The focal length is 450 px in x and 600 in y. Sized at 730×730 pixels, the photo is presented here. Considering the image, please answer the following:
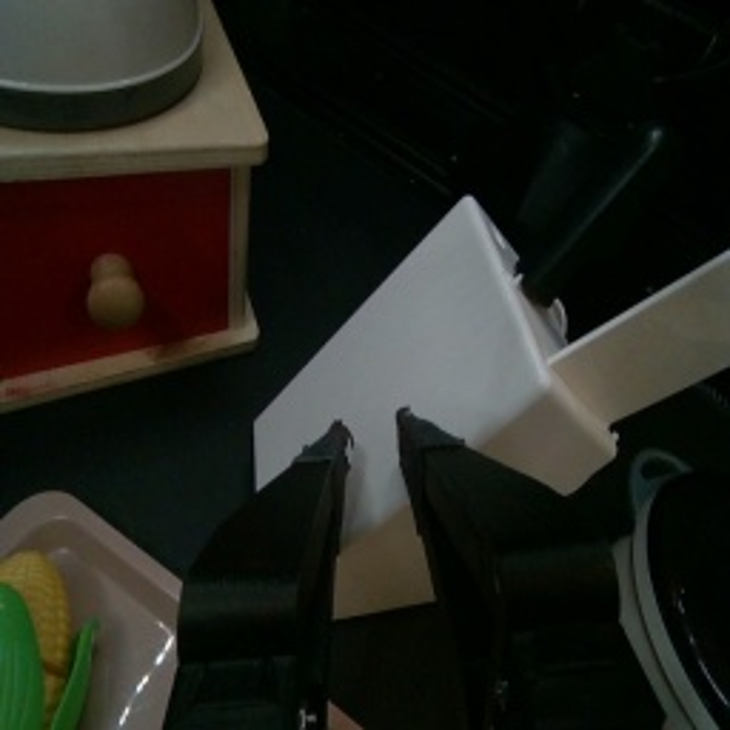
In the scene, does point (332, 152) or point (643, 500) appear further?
point (332, 152)

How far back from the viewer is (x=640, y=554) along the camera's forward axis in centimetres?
20.1

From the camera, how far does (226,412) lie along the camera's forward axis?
0.839 feet

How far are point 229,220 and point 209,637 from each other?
18.9 centimetres

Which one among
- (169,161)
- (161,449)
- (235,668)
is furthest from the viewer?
(161,449)

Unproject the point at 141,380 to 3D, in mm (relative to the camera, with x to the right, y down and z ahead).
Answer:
(-127, 5, 252)

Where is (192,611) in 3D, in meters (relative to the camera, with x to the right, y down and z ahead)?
(-0.027, 0.029, 0.069)

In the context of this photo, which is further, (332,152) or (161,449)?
(332,152)

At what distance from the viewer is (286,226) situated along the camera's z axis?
344mm

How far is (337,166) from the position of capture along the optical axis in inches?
15.68

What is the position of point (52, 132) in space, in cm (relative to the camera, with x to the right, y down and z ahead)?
(-12.3, -7.0, 17.4)

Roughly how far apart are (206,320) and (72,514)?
0.330 feet

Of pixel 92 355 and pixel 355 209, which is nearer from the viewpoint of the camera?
pixel 92 355

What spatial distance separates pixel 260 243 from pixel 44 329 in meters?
0.148

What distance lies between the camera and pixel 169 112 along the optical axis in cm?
19.9

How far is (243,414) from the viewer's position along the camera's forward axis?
25.7 cm

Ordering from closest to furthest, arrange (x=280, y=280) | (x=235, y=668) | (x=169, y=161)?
(x=235, y=668), (x=169, y=161), (x=280, y=280)

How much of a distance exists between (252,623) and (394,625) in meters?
0.168

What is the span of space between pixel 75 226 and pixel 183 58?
0.074 m

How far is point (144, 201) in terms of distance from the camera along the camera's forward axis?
202 mm

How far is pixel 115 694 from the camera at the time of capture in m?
0.179

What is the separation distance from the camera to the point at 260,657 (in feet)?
0.227

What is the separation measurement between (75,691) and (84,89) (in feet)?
0.546
